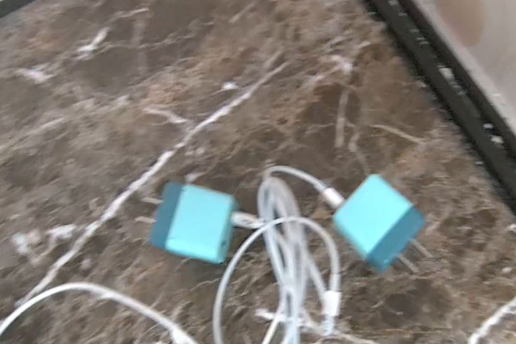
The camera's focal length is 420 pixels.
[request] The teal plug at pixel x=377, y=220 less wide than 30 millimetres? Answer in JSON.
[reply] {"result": false}
